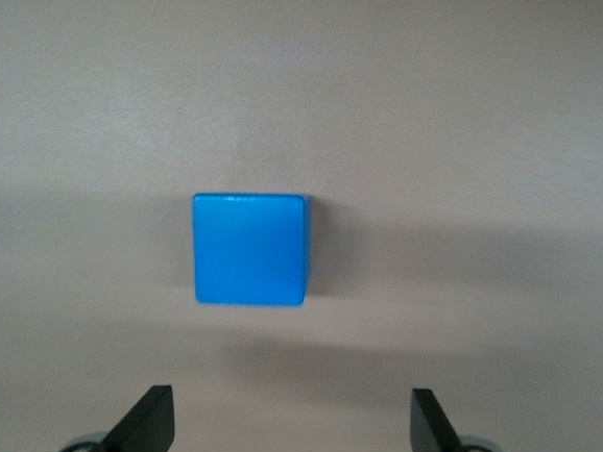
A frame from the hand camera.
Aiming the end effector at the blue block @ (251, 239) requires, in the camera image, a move up.
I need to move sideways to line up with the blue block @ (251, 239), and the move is 2 cm to the left.
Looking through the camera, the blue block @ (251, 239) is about 17 cm away.
